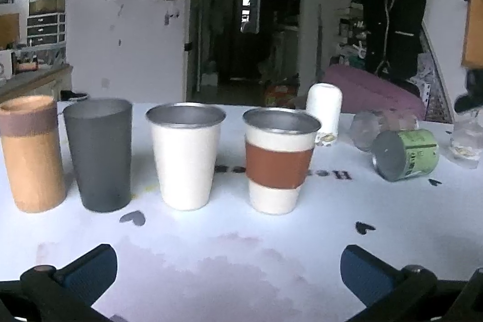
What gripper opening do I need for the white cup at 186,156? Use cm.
7 cm or so.

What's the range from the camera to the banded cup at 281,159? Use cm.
34 cm.

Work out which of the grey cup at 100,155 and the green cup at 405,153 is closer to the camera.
The closer one is the grey cup.

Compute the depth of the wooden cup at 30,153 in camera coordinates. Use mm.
315 mm from the camera.

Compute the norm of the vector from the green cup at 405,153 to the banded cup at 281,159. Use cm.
The distance is about 22 cm.

